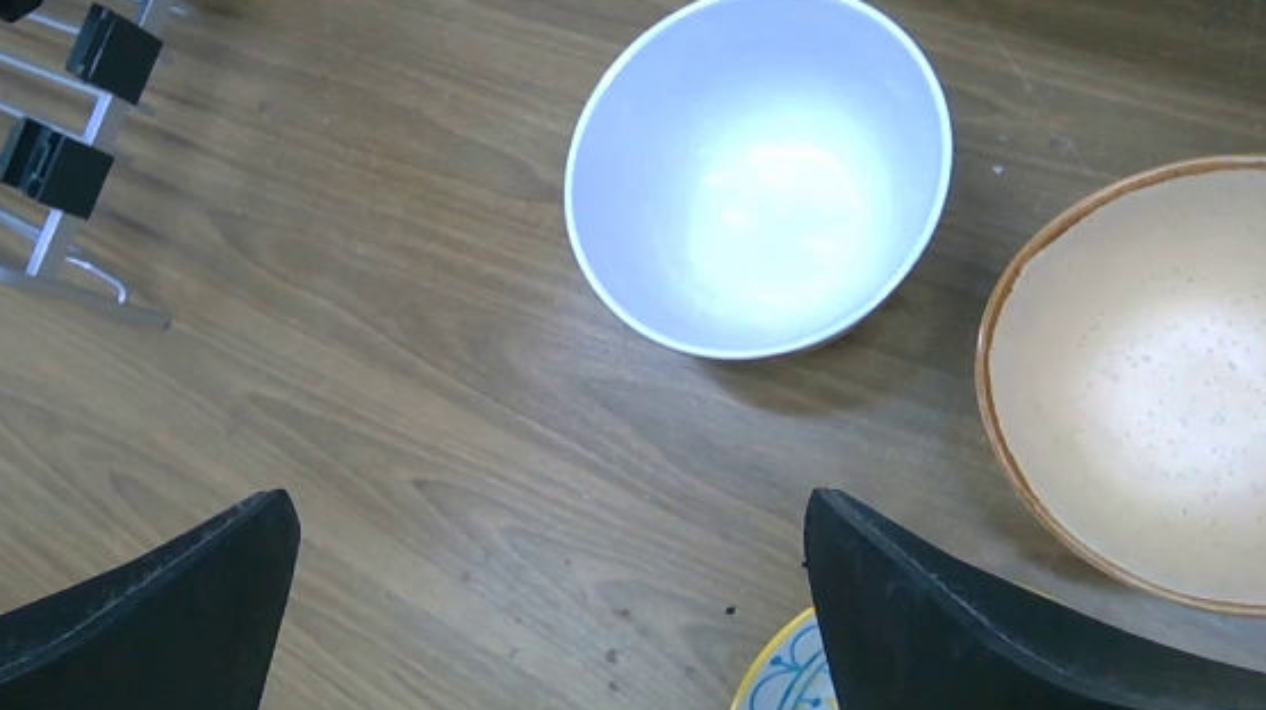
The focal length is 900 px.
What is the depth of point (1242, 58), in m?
0.275
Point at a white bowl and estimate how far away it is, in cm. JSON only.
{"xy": [761, 160], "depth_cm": 31.8}
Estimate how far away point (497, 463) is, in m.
0.356
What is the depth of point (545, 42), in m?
0.371
